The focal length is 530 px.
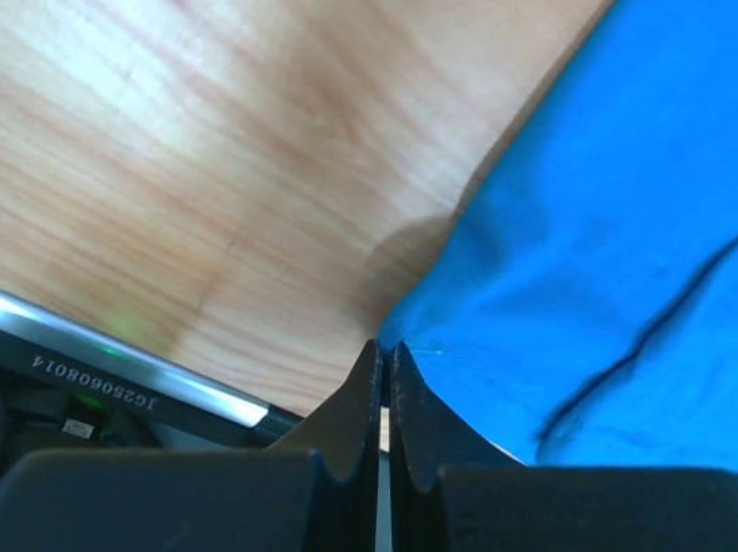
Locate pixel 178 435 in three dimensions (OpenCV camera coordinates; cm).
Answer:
(-5.8, 4.8, 16.1)

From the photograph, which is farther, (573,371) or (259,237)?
(573,371)

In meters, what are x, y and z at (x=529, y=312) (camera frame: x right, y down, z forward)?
(0.048, 0.011, 0.157)

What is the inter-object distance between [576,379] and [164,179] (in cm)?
13.9

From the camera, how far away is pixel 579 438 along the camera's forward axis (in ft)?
0.607

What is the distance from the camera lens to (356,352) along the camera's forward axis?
0.162m

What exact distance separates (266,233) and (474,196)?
5.4 centimetres

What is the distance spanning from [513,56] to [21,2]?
0.100m

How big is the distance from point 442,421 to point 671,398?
0.135 metres

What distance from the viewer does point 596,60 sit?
12.1 cm

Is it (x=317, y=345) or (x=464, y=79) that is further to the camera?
(x=317, y=345)

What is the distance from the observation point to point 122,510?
0.031 metres

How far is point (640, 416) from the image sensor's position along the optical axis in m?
0.185

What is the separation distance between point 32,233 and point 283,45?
0.075 metres

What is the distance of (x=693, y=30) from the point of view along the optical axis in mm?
121

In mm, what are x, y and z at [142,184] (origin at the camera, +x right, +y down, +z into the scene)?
(-53, -21, 126)

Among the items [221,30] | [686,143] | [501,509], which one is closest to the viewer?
[501,509]

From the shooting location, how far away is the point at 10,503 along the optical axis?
3.2 cm

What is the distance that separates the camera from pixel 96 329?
0.146 metres

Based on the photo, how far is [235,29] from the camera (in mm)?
110

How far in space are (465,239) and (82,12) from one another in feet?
0.324

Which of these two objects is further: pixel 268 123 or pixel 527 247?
pixel 527 247

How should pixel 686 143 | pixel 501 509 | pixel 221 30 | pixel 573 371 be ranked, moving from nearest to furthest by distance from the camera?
pixel 501 509
pixel 221 30
pixel 686 143
pixel 573 371
